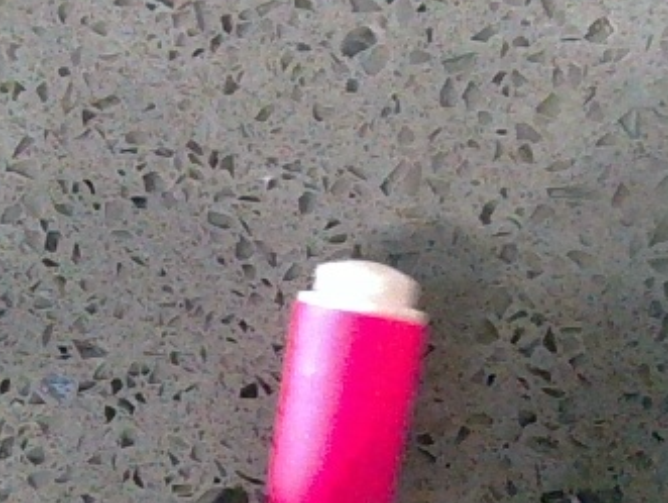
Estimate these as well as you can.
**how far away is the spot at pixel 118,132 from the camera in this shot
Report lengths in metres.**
0.115 m.

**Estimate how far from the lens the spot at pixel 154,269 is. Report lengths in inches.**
4.4 in.

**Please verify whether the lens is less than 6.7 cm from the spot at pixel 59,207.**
No.

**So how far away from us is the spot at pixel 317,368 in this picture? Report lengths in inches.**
3.4 in.

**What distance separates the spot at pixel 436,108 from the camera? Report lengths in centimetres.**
10.9 cm.

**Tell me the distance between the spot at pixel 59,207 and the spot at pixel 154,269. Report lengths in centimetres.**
1.7 cm.

